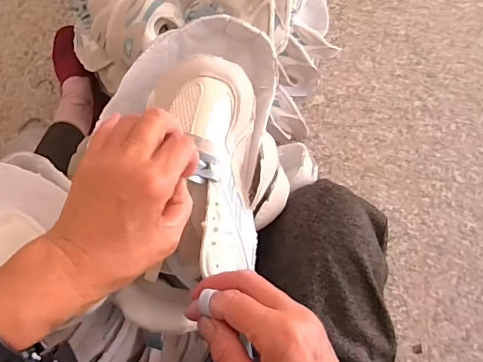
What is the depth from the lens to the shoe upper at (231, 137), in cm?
39.3
